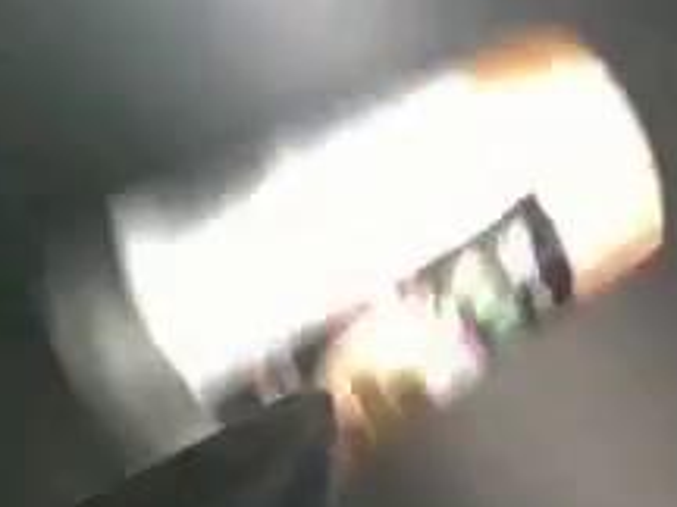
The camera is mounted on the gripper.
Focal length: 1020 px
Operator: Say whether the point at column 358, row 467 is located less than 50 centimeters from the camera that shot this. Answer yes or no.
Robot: yes
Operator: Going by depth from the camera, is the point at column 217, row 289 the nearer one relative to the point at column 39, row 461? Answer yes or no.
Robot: yes
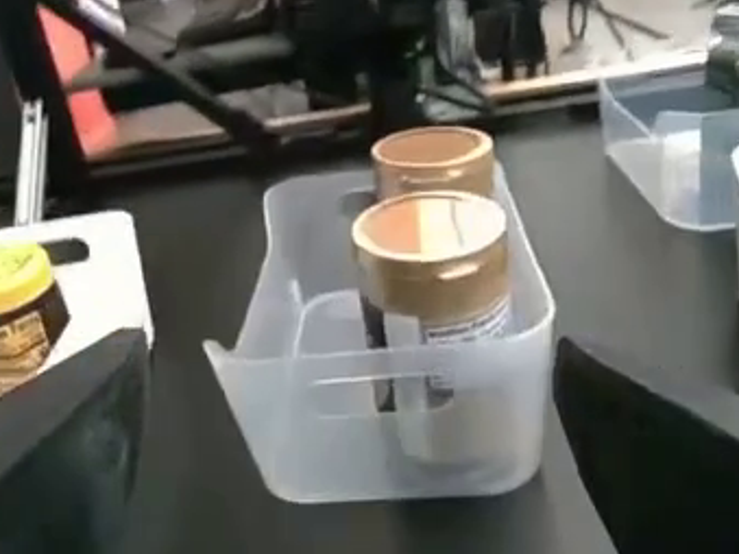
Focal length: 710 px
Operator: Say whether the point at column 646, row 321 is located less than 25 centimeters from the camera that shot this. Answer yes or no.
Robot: no
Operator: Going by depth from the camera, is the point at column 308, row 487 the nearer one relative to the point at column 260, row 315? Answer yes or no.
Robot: yes
